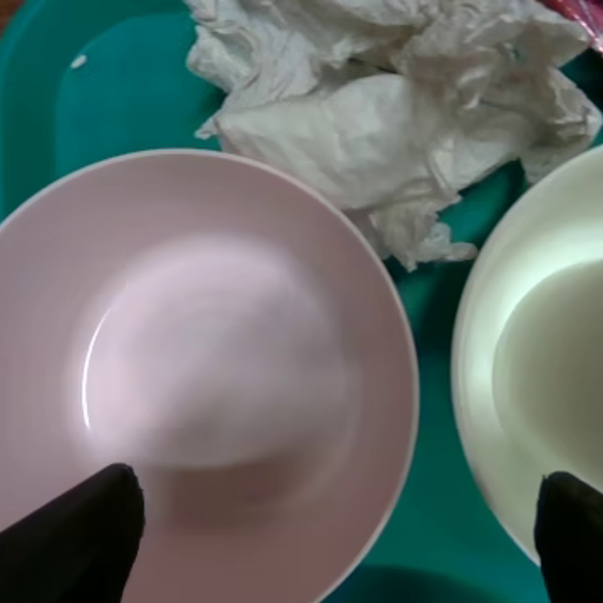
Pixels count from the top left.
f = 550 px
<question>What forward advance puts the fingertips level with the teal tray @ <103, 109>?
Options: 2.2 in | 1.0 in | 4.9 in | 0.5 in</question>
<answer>4.9 in</answer>
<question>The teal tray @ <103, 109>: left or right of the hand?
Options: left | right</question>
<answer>left</answer>
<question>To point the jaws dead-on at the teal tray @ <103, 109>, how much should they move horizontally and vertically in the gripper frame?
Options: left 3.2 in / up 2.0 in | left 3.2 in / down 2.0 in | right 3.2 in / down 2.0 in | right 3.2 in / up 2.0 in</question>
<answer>left 3.2 in / up 2.0 in</answer>
